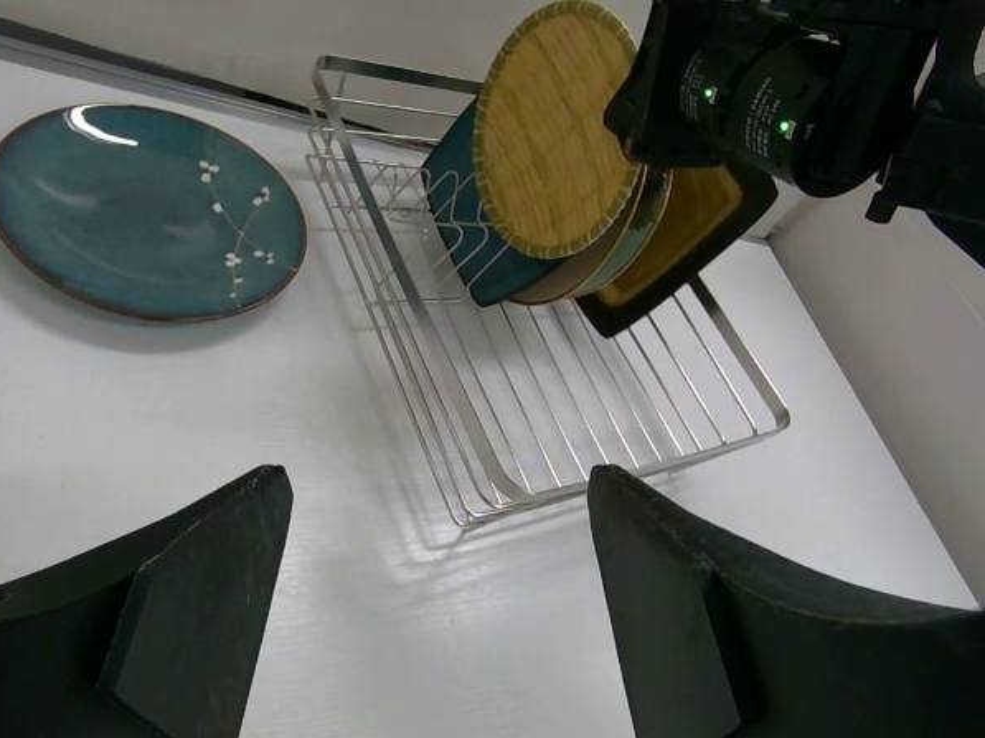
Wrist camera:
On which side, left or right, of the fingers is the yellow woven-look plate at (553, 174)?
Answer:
Right
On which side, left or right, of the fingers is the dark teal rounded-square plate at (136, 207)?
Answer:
Left
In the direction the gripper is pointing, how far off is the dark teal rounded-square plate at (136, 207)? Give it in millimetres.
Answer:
337 millimetres
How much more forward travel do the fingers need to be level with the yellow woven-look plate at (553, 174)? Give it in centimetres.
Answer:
35.8 centimetres
